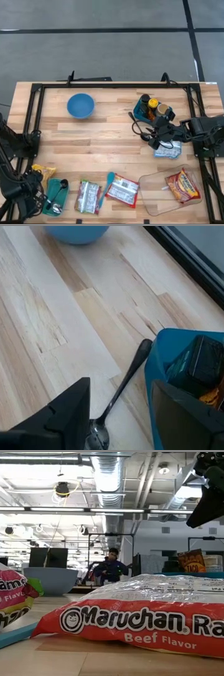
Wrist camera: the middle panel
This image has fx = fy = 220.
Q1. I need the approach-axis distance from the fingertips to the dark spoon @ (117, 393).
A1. 5.7 inches.

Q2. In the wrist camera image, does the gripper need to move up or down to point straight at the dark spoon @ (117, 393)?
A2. Down.

